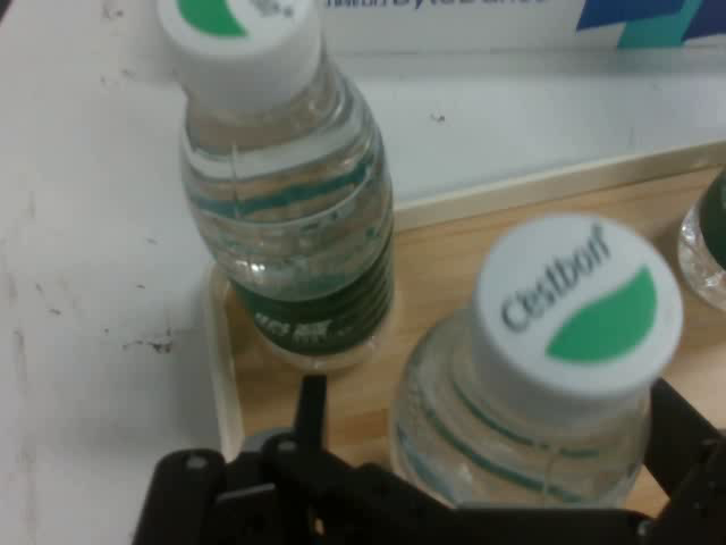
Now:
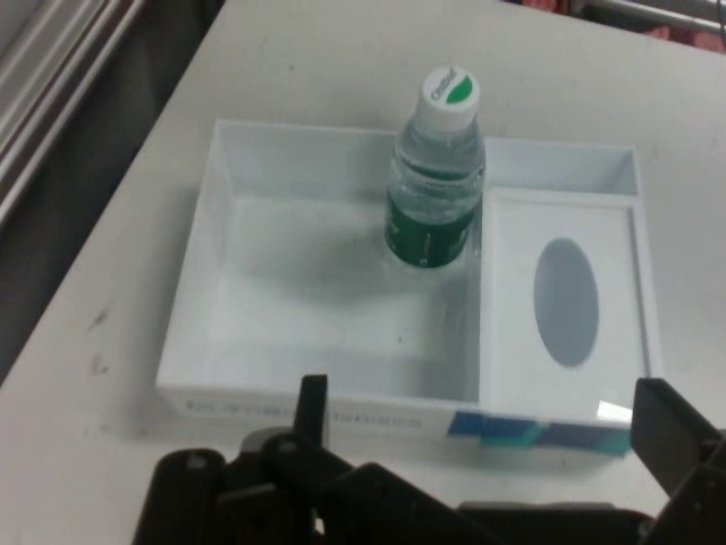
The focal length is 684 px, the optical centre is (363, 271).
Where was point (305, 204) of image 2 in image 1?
out of view
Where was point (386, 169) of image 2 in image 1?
out of view
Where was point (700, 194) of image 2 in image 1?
out of view
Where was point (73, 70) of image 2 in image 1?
out of view
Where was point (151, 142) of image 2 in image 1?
out of view
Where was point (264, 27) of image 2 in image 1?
out of view
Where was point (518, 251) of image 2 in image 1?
out of view
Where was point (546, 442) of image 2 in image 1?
[710, 20]
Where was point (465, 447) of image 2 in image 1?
[597, 55]
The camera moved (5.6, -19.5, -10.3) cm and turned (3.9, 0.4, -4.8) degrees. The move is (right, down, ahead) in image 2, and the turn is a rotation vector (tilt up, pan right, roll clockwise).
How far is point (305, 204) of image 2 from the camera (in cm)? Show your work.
In image 1: out of view, so can't triangulate
Estimated depth ≈ 55.0 cm
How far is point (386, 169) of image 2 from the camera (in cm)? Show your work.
In image 1: out of view, so can't triangulate
Estimated depth ≈ 52.6 cm
